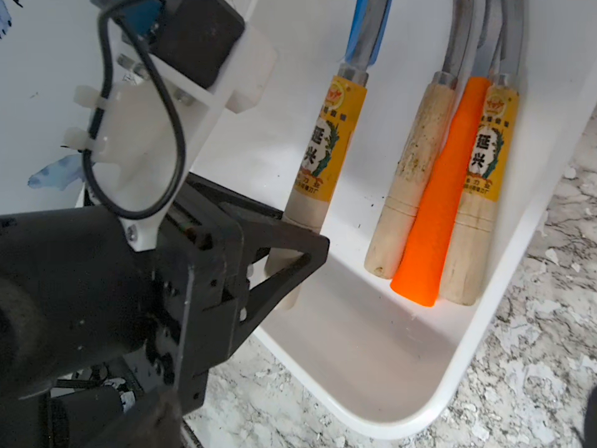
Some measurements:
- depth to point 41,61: 0.552 meters
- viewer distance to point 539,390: 0.233 meters
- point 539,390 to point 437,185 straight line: 0.126 meters
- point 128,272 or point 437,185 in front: point 128,272
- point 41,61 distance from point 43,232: 0.488 meters
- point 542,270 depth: 0.234 meters
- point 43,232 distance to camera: 0.160 meters
